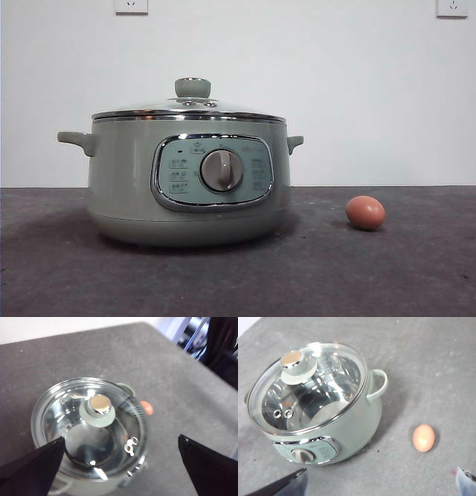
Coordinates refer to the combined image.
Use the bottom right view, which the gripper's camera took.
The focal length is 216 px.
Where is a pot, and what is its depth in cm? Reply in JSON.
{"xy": [338, 430], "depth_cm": 37.2}
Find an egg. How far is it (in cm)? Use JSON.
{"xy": [423, 438], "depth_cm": 41.5}
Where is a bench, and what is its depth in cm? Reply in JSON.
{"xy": [460, 375], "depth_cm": 52.9}
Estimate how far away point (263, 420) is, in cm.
41.5
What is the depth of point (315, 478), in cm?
45.4
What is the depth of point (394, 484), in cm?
41.4
